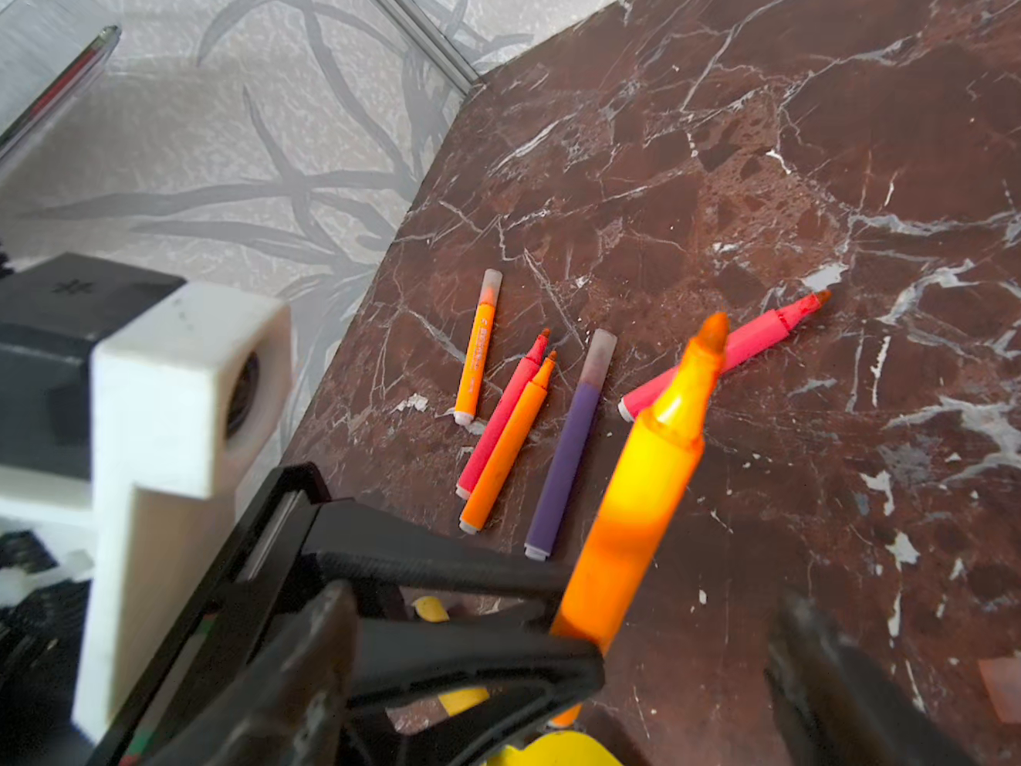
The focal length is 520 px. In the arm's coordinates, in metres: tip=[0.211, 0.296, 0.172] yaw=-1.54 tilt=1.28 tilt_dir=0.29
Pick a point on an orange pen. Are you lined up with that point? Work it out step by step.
Orange pen: pixel (663, 445)
Going straight down, the gripper lands at: (838, 700)
Offset right in the picture ~ 0.022 m (as if seen from straight overhead; perspective puts the point's pixel left of the landing spot)
Offset up in the picture ~ 0.027 m
Picture right, in the arm's axes = (cos(yaw), sin(yaw)) = (cos(-1.54), sin(-1.54)) = (0.031, -1.000)
Picture up, in the arm's axes = (-sin(yaw), cos(yaw)) = (1.000, 0.031)
Move = offset right * picture right + offset up * picture up = 0.022 * (0.031, -1.000) + 0.027 * (1.000, 0.031) = (0.028, -0.021) m
Target = tip + move = (0.211, 0.296) + (0.028, -0.021) = (0.239, 0.275) m
Length of the move = sqrt(0.028**2 + (-0.021)**2) = 0.035 m
Lined up (within 0.02 m)? 0.035 >= 0.02, so no
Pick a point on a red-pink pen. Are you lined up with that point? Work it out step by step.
Red-pink pen: pixel (751, 339)
Going straight down, the gripper lands at: (838, 700)
Offset right in the picture ~ 0.011 m (as if seen from straight overhead; perspective puts the point's pixel left of the landing spot)
Offset up in the picture ~ 0.141 m
Picture right, in the arm's axes = (cos(yaw), sin(yaw)) = (cos(-1.54), sin(-1.54)) = (0.031, -1.000)
Picture up, in the arm's axes = (-sin(yaw), cos(yaw)) = (1.000, 0.031)
Move = offset right * picture right + offset up * picture up = 0.011 * (0.031, -1.000) + 0.141 * (1.000, 0.031) = (0.141, -0.007) m
Target = tip + move = (0.211, 0.296) + (0.141, -0.007) = (0.352, 0.289) m
Length of the move = sqrt(0.141**2 + (-0.007)**2) = 0.141 m
Lined up (within 0.02 m)? 0.141 >= 0.02, so no
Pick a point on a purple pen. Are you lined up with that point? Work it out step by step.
Purple pen: pixel (601, 346)
Going straight down, the gripper lands at: (838, 700)
Offset right in the picture ~ -0.078 m
Offset up in the picture ~ 0.181 m
Picture right, in the arm's axes = (cos(yaw), sin(yaw)) = (cos(-1.54), sin(-1.54)) = (0.031, -1.000)
Picture up, in the arm's axes = (-sin(yaw), cos(yaw)) = (1.000, 0.031)
Move = offset right * picture right + offset up * picture up = -0.078 * (0.031, -1.000) + 0.181 * (1.000, 0.031) = (0.179, 0.084) m
Target = tip + move = (0.211, 0.296) + (0.179, 0.084) = (0.390, 0.380) m
Length of the move = sqrt(0.179**2 + 0.084**2) = 0.198 m
Lined up (within 0.02 m)? 0.198 >= 0.02, so no
